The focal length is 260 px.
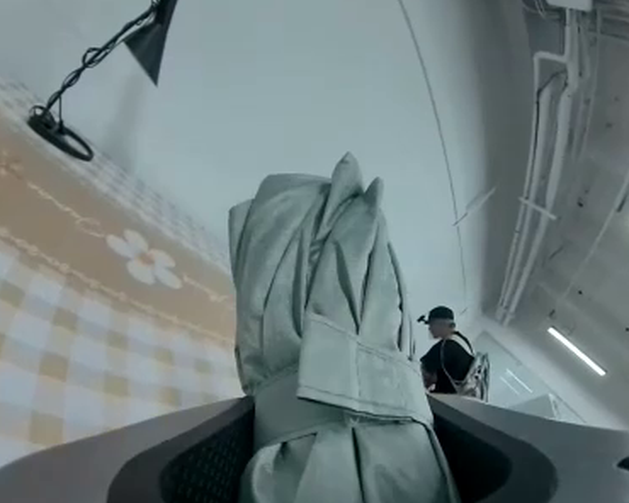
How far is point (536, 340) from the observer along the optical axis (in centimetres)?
266.5

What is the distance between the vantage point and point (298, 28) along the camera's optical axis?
73.2 centimetres

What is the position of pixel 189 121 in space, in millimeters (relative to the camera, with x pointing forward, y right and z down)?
(760, -410, -424)

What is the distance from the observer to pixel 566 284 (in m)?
2.022

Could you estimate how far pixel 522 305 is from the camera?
276.5 cm

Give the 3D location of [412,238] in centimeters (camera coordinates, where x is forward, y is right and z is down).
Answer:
(161.8, 64.2, -8.9)

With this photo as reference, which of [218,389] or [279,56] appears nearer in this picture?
[218,389]

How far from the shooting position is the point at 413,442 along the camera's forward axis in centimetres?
6.7

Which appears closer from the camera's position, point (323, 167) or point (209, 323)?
point (209, 323)

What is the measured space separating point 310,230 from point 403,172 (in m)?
1.343

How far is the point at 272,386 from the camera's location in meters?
0.092

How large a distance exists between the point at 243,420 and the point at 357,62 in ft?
3.800

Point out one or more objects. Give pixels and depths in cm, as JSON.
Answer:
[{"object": "umbrella", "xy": [339, 393], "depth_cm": 7.6}]

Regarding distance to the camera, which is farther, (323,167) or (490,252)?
(490,252)

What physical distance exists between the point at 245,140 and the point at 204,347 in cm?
73.2

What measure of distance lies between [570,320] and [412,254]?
244.3cm

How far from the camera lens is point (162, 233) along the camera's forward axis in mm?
606

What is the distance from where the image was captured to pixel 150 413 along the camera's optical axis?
232 mm
